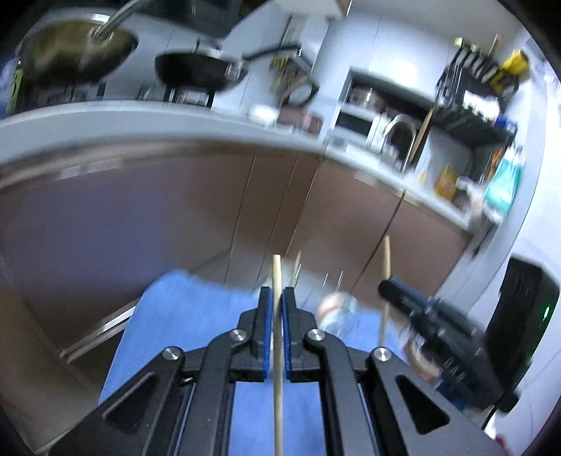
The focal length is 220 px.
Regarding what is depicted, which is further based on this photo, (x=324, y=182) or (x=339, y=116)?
(x=339, y=116)

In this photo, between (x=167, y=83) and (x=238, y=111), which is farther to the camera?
(x=238, y=111)

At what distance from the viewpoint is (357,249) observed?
1.064m

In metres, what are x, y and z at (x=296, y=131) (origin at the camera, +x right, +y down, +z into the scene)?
(0.115, -0.662, 1.240)

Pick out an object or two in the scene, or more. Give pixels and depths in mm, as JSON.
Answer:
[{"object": "towel", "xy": [197, 316], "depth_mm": 367}]

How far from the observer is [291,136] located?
2.002 ft

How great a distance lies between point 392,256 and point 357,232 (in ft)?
0.749

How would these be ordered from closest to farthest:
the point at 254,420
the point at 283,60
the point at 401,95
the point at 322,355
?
the point at 322,355, the point at 254,420, the point at 283,60, the point at 401,95

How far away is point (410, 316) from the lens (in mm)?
136

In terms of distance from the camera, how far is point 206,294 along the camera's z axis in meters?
0.418

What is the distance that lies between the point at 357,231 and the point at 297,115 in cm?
83.0

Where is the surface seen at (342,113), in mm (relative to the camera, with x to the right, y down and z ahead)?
(466, -889, 1324)

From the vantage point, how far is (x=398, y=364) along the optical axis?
0.063 metres

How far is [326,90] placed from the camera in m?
1.312

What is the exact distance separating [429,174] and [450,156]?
0.229 meters

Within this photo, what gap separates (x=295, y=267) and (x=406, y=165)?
96.0 centimetres

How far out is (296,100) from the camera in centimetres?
130.6

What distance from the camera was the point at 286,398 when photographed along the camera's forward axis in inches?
10.78
